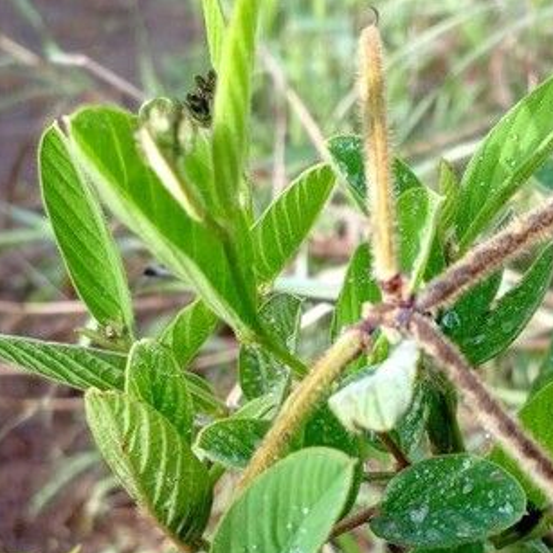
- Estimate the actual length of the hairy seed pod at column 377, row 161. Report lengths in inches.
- ~1.6 inches
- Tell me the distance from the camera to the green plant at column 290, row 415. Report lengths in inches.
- ~10.5 inches
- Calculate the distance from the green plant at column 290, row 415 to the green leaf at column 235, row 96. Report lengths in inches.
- ~2.1 inches
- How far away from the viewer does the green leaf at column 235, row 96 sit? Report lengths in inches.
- ~9.5 inches
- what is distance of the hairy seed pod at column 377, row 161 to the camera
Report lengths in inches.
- ~10.1 inches
